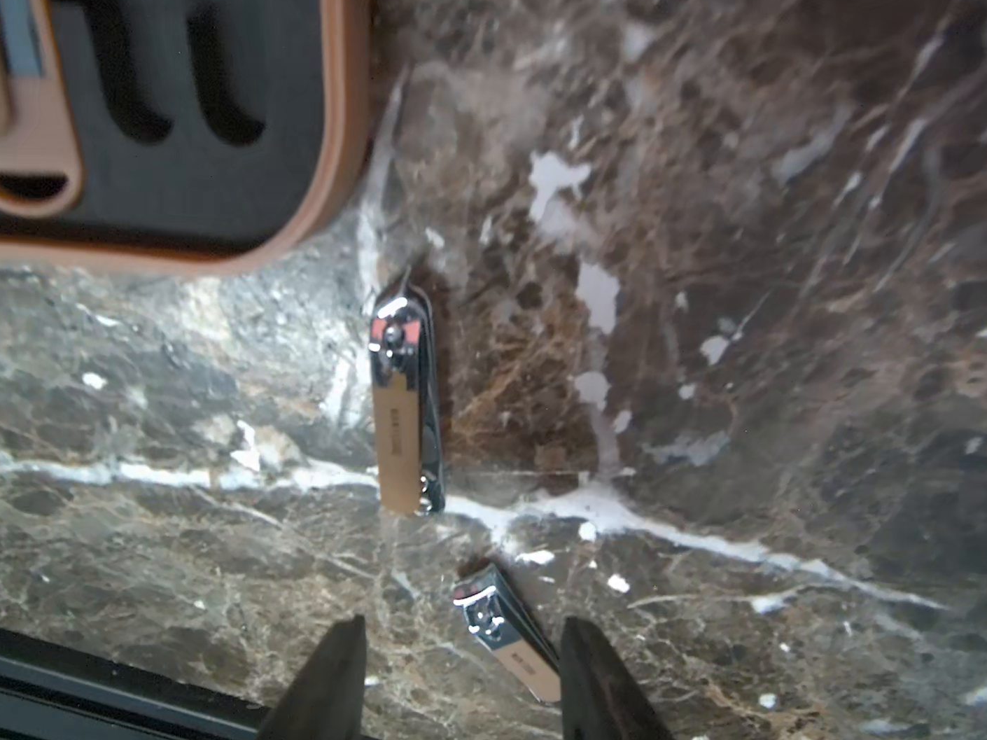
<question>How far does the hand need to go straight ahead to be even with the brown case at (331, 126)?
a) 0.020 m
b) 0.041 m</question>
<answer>a) 0.020 m</answer>
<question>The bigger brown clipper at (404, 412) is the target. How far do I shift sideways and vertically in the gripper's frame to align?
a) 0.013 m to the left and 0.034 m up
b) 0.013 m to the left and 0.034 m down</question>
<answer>a) 0.013 m to the left and 0.034 m up</answer>
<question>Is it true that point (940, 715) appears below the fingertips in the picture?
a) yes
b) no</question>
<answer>a) yes</answer>
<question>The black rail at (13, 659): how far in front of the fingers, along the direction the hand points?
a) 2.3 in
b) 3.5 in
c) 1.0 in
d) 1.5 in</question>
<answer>d) 1.5 in</answer>
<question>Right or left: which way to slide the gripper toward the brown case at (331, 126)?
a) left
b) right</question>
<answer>a) left</answer>
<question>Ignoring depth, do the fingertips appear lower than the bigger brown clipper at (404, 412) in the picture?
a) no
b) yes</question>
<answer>b) yes</answer>
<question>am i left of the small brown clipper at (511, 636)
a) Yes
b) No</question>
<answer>a) Yes</answer>
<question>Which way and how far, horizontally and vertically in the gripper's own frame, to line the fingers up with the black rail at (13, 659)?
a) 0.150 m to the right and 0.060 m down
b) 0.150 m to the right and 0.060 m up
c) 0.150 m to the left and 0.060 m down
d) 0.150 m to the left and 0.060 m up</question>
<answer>c) 0.150 m to the left and 0.060 m down</answer>
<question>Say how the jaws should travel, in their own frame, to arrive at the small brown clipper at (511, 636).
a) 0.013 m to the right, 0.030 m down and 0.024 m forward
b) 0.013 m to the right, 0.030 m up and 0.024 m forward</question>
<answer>a) 0.013 m to the right, 0.030 m down and 0.024 m forward</answer>
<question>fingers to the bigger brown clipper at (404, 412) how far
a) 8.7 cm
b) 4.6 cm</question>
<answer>b) 4.6 cm</answer>
